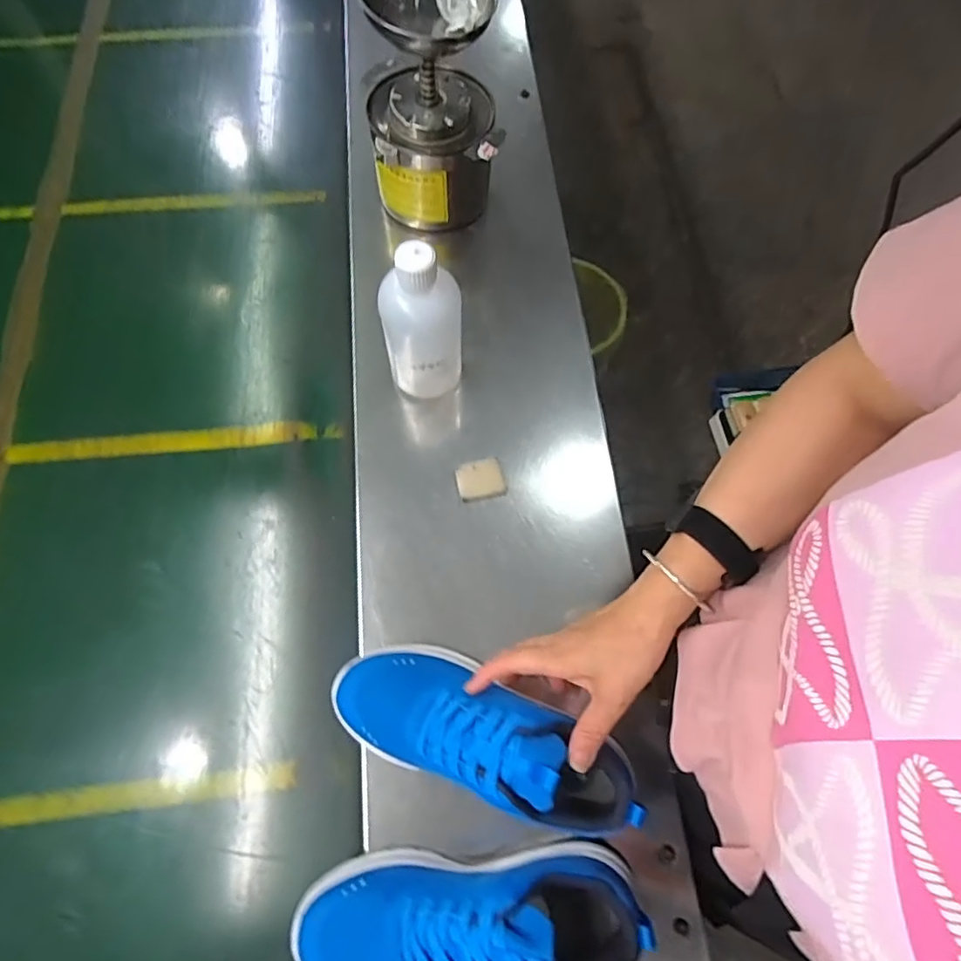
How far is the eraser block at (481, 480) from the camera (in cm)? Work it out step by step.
Edges: (455, 484), (503, 475)
Actual size across the line of sight ~ 5.0 cm
Size in the image = sqrt((503 - 455)**2 + (484 - 475)**2) = 49 px
Focal length ~ 580 px
Depth = focal length * actual size / size in the image = 580 * 5.0 / 49 = 59.2 cm
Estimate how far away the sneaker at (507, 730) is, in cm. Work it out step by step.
Edges: (337, 673), (645, 810)
Actual size across the line of sight ~ 26.5 cm
Size in the image = sqrt((645 - 337)**2 + (810 - 673)**2) = 337 px
Depth = focal length * actual size / size in the image = 580 * 26.5 / 337 = 45.6 cm
